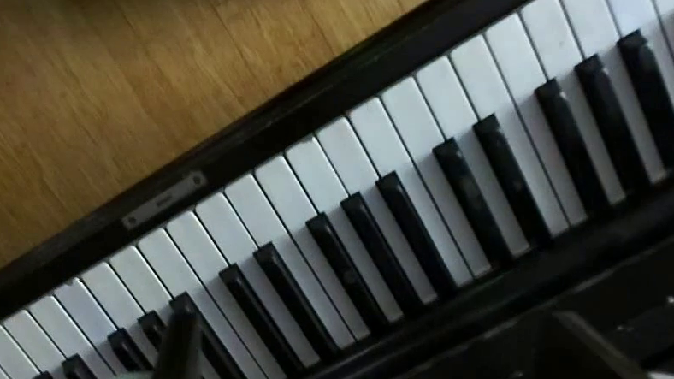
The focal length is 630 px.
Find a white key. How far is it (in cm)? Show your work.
Position in the image: (432, 195)
Edges: (396, 84), (466, 283)
Size in the image = sqrt((466 - 396)^2 + (283 - 84)^2) = 211 px
Physical size: about 14.4 cm
Depth = focal length * physical size / size in the image = 630 * 14.4 / 211 = 43.0 cm
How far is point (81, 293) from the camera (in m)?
0.44
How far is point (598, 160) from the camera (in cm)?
40.3
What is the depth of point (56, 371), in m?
0.46
